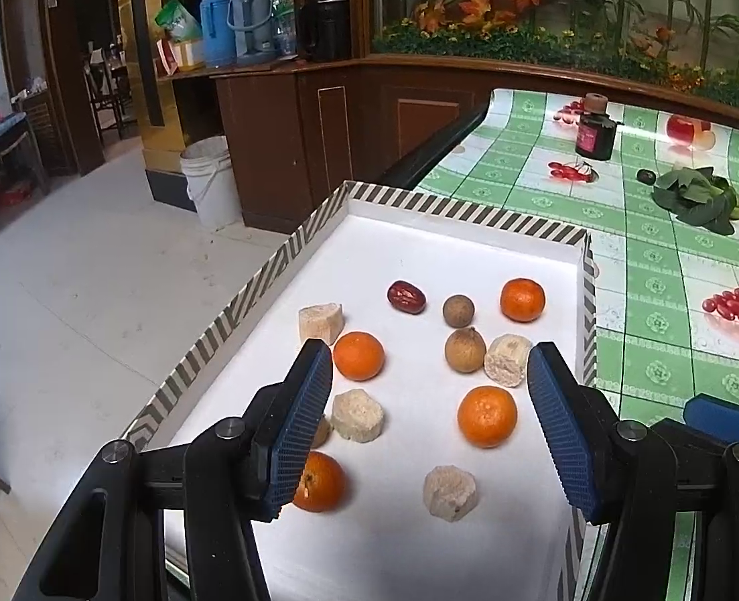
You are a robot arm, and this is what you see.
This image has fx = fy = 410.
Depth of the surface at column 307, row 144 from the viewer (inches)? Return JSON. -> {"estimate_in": 58.8}
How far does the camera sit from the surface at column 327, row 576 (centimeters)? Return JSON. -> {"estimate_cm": 17.0}
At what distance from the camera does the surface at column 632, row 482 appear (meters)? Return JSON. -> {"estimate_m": 0.060}
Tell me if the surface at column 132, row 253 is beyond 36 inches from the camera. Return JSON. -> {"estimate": true}
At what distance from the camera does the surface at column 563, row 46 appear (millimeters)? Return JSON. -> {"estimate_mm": 1072}
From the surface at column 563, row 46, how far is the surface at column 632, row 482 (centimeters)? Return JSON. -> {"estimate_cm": 146.0}
